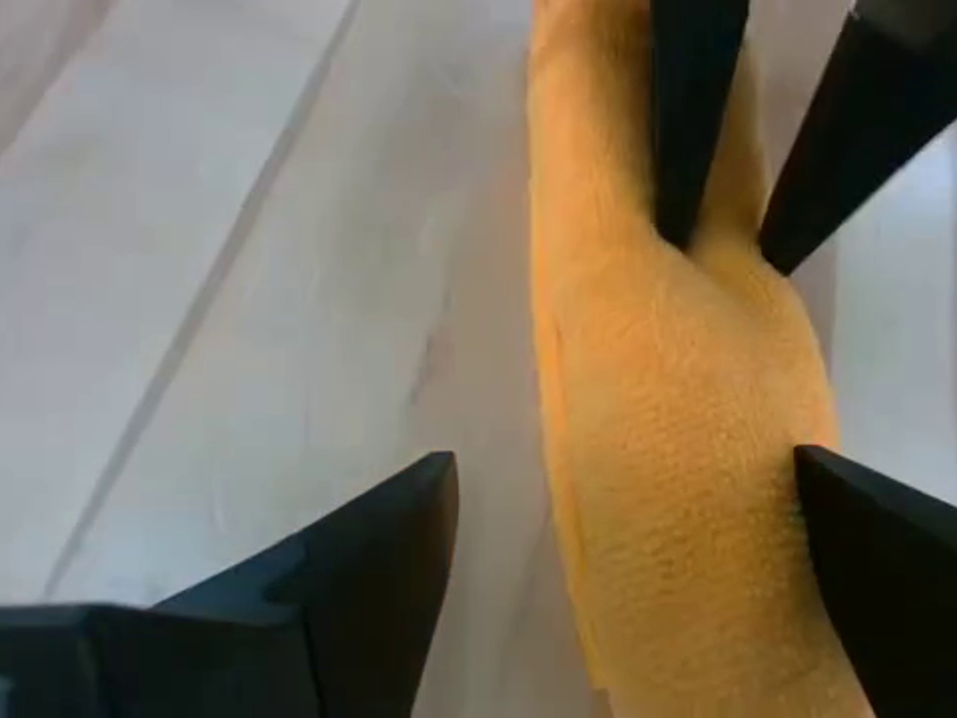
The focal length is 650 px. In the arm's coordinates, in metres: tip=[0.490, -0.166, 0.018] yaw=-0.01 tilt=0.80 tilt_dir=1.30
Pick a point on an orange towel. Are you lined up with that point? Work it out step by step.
Orange towel: at (684, 389)
Going straight down, the gripper lands at: (619, 478)
Gap right in the picture ~ 0.011 m
Gap up in the picture ~ 0.015 m
Picture right, in the arm's axes = (cos(yaw), sin(yaw)) = (cos(-0.01), sin(-0.01)) = (1.000, -0.010)
Picture up, in the arm's axes = (-sin(yaw), cos(yaw)) = (0.010, 1.000)
Move = gap right * picture right + gap up * picture up = 0.011 * (1.000, -0.010) + 0.015 * (0.010, 1.000) = (0.011, 0.015) m
New position = tip + move = (0.490, -0.166) + (0.011, 0.015) = (0.501, -0.151) m
Distance to move = sqrt(0.011**2 + 0.015**2) = 0.019 m
Lined up (within 0.02 m)? 0.019 < 0.02, so yes
